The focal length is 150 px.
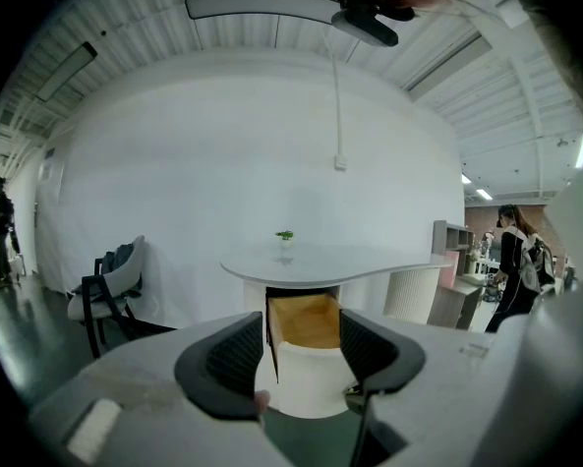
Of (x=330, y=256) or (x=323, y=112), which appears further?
(x=323, y=112)

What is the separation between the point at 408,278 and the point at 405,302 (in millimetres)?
143

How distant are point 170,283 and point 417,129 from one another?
2.614 metres

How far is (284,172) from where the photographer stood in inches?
35.39

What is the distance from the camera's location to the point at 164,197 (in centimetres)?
78.8

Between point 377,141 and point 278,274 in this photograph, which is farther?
point 377,141

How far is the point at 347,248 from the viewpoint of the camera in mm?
961

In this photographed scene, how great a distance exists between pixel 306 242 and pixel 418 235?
1.081 metres

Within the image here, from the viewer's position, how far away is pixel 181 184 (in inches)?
31.63

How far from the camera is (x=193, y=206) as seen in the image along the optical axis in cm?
82.4

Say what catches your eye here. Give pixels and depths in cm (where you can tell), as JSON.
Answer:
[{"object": "open drawer", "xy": [307, 321]}, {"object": "chair", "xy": [110, 285]}, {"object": "person", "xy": [516, 265]}, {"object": "white tabletop", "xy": [373, 265]}, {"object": "small potted plant", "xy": [285, 237], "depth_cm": 77.3}]

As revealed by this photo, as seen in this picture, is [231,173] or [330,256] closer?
[330,256]

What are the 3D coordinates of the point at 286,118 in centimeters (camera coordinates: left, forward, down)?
(4.1, 88.1, -80.8)

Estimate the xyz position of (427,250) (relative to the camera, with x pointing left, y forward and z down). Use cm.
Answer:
(-133.3, 112.8, 16.5)

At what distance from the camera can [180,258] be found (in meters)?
0.821

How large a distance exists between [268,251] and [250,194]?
0.381 m

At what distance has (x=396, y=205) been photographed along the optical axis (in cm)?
104.2

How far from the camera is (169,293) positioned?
2.669 feet
